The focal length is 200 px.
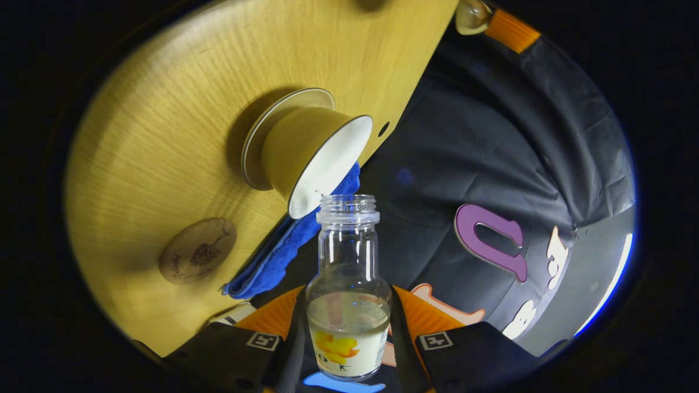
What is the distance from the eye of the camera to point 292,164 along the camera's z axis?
116 mm

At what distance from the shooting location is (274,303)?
98 millimetres

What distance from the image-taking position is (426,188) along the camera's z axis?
56.3 centimetres

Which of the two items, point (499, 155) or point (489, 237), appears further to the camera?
point (499, 155)

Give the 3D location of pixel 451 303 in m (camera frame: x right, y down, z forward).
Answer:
(0.296, 0.351, 0.413)

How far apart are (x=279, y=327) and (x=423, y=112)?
0.668 metres

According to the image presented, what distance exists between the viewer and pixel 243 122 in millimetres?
120

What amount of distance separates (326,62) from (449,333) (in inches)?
9.80

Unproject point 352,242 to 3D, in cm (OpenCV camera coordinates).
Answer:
(0.2, 3.1, 11.0)

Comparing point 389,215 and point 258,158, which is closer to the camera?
point 258,158

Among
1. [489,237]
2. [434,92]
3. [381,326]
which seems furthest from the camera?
[434,92]

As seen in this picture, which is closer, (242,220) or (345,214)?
(345,214)

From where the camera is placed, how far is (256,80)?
9.9 centimetres

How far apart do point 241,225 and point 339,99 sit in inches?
8.66

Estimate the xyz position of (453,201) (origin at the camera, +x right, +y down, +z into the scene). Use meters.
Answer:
(0.334, 0.016, 0.542)

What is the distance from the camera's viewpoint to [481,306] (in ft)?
1.313

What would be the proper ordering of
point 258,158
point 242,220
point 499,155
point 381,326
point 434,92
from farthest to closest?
point 499,155 → point 434,92 → point 242,220 → point 258,158 → point 381,326

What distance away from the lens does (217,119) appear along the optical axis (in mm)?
96

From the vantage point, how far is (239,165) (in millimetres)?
149

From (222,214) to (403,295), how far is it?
0.608ft

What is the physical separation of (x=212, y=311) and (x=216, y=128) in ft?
1.225

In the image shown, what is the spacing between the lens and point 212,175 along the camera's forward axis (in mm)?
126

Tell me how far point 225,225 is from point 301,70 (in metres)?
0.190
